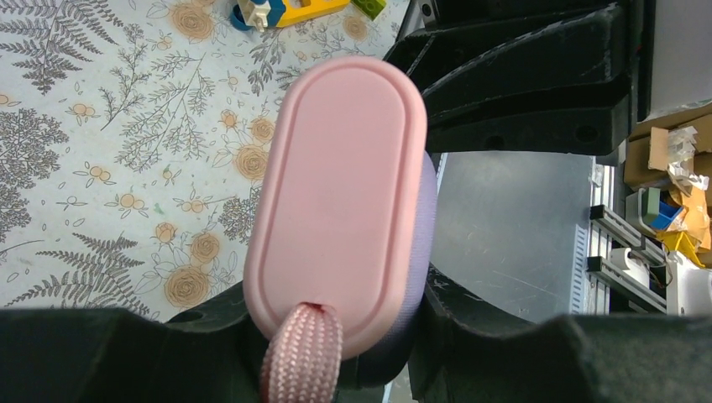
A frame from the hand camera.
Taking the point at (689, 363) as the closer one, how much farther is the point at (686, 304) in millimetres? No need to be exact. Answer: 728 millimeters
What's the depth of the point at (259, 250) in this frame in millimetres? No need to be exact. Answer: 75 millimeters
Distance, the point at (448, 362) to the point at (259, 250) in millimetres? No need to be exact. Answer: 43 millimeters
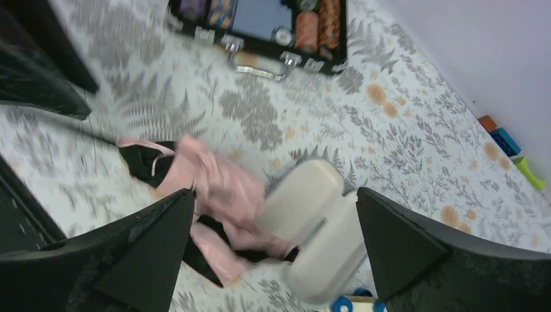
Taking the point at (367, 201) as the closer one, how much farther is the point at (507, 91) in millimetres? No need to be exact. Answer: 435 millimeters
What's the depth of the point at (154, 52) in this frame in millimetres? No need to be exact. Answer: 431 millimeters
Distance, the point at (360, 71) to the point at (293, 297) in millimetres? No need to be exact. Answer: 414 millimeters
